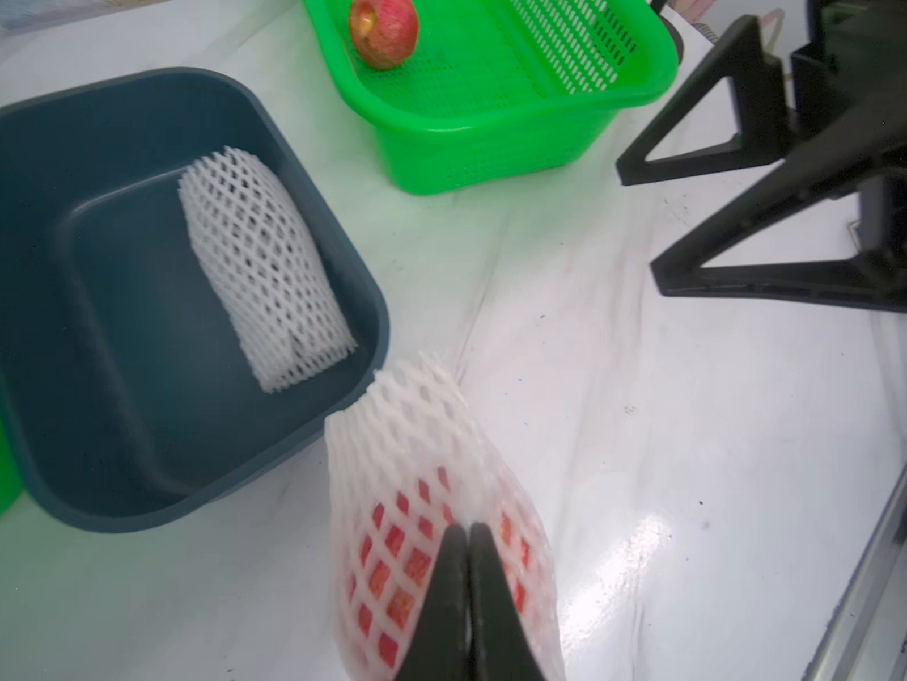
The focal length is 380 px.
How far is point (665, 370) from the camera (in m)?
0.300
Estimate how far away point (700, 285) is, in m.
0.127
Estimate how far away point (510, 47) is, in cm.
40.2
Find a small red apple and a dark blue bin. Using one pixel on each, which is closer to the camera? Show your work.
Small red apple: pixel (384, 24), depth ≈ 31.3 cm
Dark blue bin: pixel (142, 419), depth ≈ 22.1 cm
Compare the depths: 22.1 < 31.3
Answer: dark blue bin
